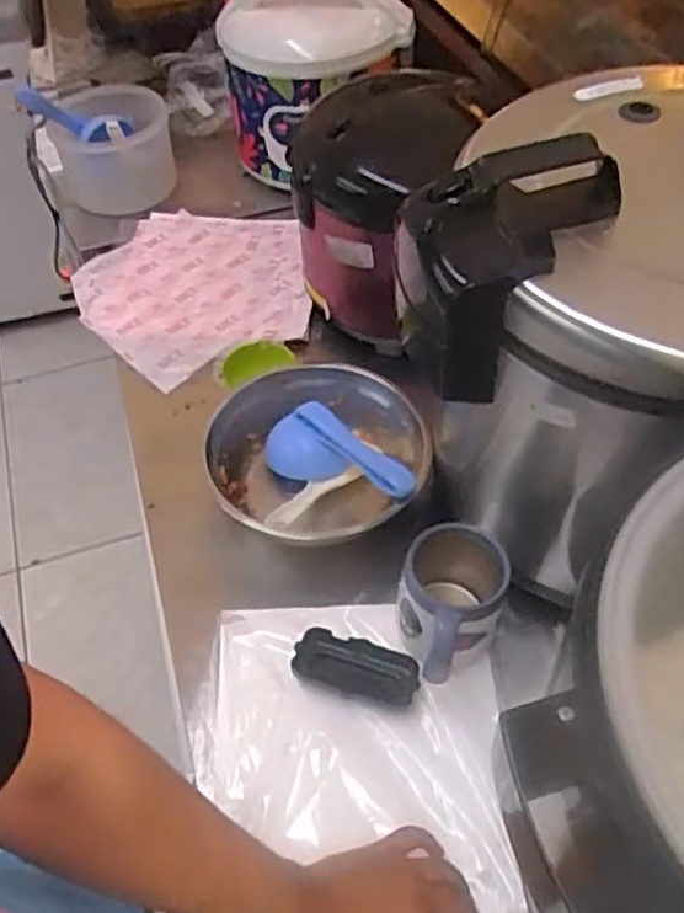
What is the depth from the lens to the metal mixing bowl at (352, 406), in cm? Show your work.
Edge pixels: (202, 454), (434, 454)
Real size parallel to the image plane ~ 24.6 cm
Size in the image = 434 - 202 = 232 px
Focal length ~ 820 px
Depth = focal length * real size / size in the image = 820 * 24.6 / 232 = 86.9 cm
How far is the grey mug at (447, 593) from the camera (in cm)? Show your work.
Edge pixels: (472, 525), (423, 680)
Real size parallel to the image plane ~ 14.3 cm
Size in the image = sqrt((472 - 423)**2 + (680 - 525)**2) = 163 px
Depth = focal length * real size / size in the image = 820 * 14.3 / 163 = 71.9 cm
